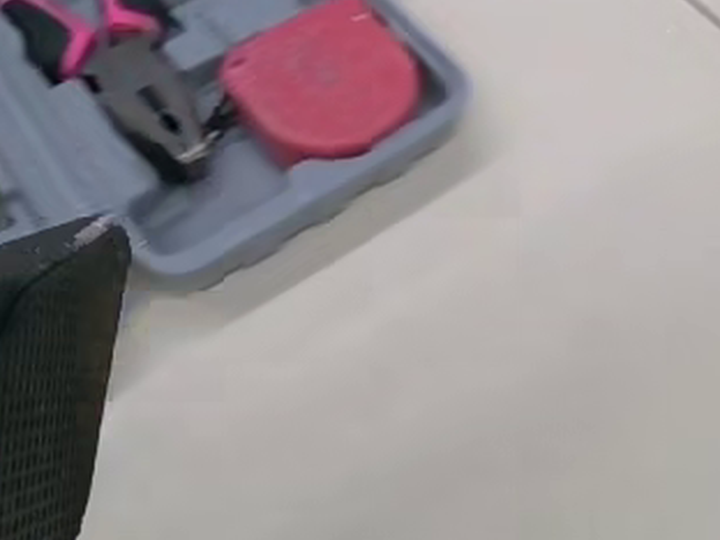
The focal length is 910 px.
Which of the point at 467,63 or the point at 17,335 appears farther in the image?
the point at 467,63

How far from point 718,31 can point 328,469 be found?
22.2 cm

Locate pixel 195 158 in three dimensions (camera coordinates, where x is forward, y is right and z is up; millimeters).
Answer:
(272, -50, 34)

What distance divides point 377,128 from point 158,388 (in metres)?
0.099

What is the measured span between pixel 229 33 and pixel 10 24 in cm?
7.3

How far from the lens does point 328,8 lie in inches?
11.69

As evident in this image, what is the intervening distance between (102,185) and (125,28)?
0.198ft

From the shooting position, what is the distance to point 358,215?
0.929 ft

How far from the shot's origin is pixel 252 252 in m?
0.266

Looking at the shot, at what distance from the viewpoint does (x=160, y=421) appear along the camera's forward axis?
0.253 metres

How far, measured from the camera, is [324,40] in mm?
291

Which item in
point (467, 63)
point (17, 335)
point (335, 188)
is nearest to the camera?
point (17, 335)

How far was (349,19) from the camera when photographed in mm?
295

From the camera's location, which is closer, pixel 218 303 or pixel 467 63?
pixel 218 303

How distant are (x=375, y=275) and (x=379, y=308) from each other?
0.011 m

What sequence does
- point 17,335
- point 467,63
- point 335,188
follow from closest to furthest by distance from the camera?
point 17,335 → point 335,188 → point 467,63

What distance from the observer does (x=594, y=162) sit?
0.988ft

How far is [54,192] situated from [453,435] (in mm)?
133

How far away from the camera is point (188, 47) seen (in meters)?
0.298

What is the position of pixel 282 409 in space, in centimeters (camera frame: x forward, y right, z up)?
(25.5, -2.2, -3.8)

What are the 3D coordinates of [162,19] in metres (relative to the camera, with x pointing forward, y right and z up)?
(0.300, -0.067, 0.084)

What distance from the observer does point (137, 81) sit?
28.5 cm

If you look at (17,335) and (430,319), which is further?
(430,319)
